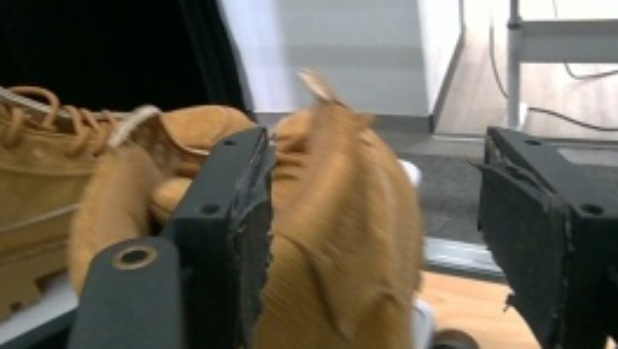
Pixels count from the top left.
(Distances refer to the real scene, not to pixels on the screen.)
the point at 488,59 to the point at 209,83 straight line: 1.23 metres
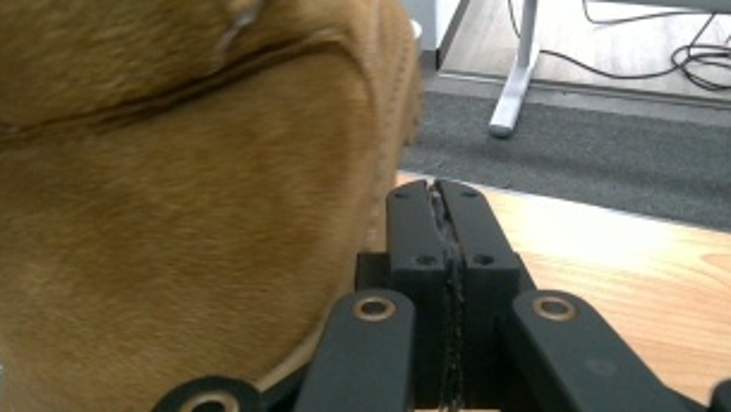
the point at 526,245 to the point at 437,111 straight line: 1.23 metres
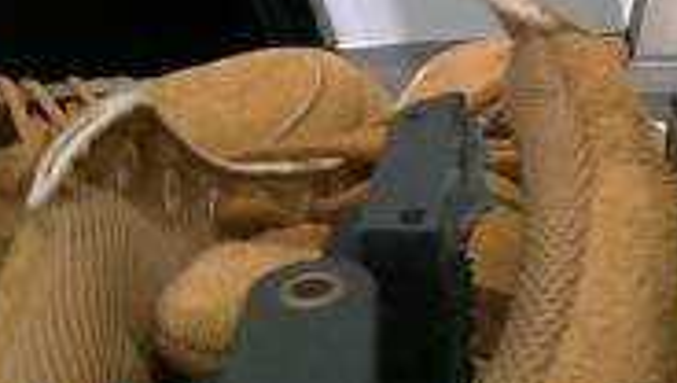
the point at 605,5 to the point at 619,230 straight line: 1.67 metres
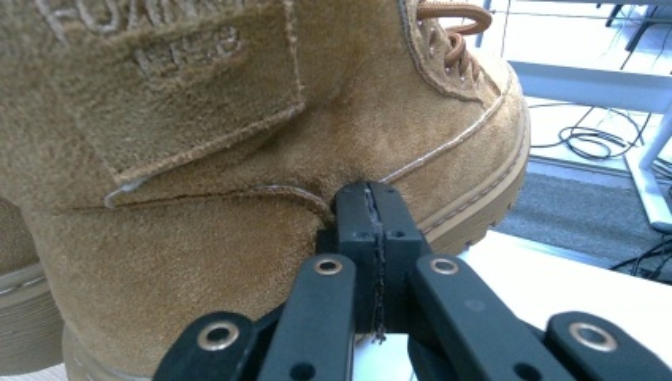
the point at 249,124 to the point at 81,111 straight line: 0.04 metres
